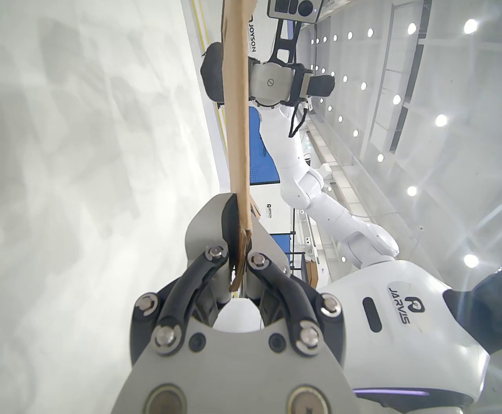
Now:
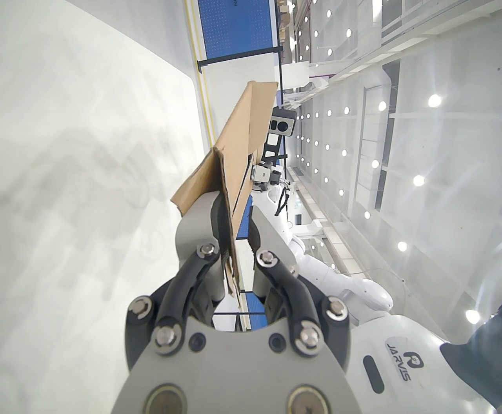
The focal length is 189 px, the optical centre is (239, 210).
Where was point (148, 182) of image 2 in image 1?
[130, 122]
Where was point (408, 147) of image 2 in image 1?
[436, 80]
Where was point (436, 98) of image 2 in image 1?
[473, 23]
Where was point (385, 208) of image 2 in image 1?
[400, 150]
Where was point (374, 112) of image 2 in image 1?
[402, 36]
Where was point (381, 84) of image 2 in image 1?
[412, 2]
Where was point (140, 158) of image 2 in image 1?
[116, 92]
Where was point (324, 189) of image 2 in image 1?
[338, 129]
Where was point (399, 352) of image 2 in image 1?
[400, 296]
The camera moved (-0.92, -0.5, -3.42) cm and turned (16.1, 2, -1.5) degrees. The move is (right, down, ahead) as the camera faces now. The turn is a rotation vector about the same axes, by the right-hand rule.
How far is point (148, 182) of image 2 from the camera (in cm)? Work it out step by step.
Same point in image 1: (130, 122)
Lens distortion: small
Without the rotation = (130, 122) rotated by (-16.1, -2, 1.5) degrees = (132, 177)
Shift in x = 132 - 148 = -16 px
Pixels from centre = 132 - 239 = -107 px
Depth = (focal length · move right - pixels from centre · move ahead) / shift = (189 · (-0.92) - (-107) · (-3.42)) / (-16) = (-173.88 - 365.94) / (-16) = -539.82 / (-16) = 33.7 cm
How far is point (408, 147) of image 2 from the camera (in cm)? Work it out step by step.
Same point in image 1: (436, 80)
Lens distortion: too large to triangulate
Estimated depth ≈ 357.8 cm
